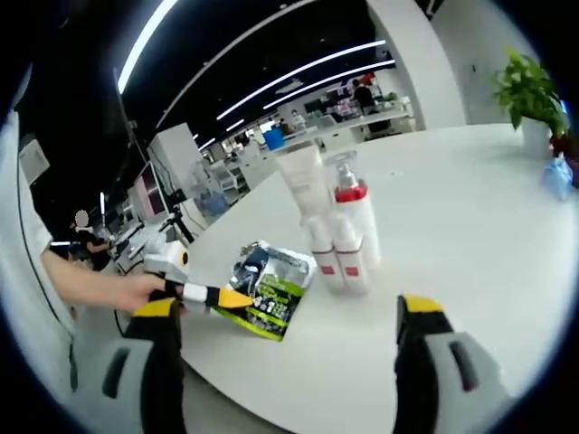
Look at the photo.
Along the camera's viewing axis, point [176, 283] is 22.3 cm out.
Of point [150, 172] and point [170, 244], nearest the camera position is point [170, 244].
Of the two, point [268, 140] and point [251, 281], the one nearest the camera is point [251, 281].
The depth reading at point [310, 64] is 352.9 cm.
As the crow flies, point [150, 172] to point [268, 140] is 260.0 cm.
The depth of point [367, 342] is 16.1 cm.
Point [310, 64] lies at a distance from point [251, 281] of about 504.9 cm.
